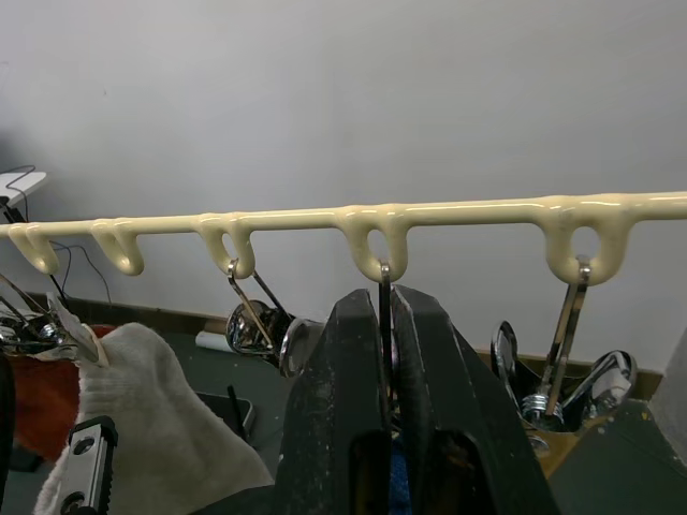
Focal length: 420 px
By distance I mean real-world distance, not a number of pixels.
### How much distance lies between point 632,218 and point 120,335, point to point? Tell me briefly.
Looks like 21.8 centimeters.

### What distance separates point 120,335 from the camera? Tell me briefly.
That's 21.0 centimeters.

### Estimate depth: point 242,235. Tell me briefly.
13.7 centimeters or so.

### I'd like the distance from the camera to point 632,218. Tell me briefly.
About 10.4 centimeters.

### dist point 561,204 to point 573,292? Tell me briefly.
Roughly 3.3 centimeters in a straight line.

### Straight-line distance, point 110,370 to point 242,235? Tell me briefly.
Estimated: 11.6 centimeters.

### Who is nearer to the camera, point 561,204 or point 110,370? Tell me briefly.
Looks like point 561,204.

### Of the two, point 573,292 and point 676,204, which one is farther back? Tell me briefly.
I'd go with point 573,292.

